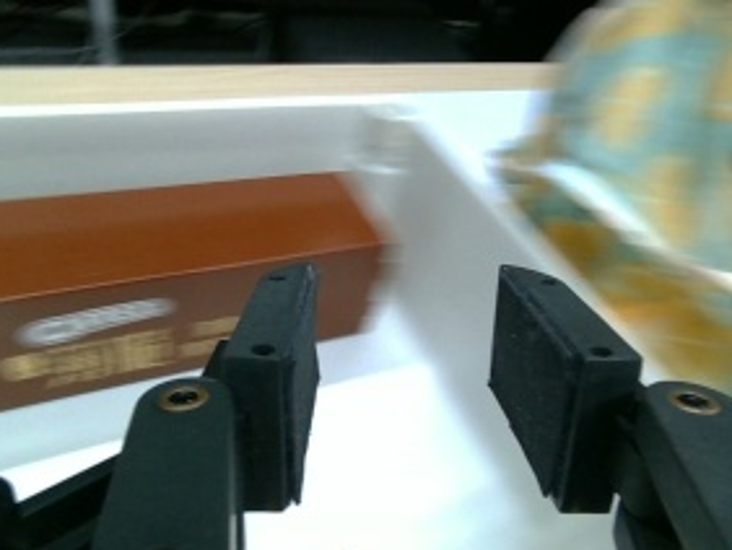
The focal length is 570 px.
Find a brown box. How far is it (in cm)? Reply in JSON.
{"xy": [3, 304], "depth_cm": 16.2}
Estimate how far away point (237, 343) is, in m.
0.081
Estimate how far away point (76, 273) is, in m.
0.174
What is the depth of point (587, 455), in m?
0.082
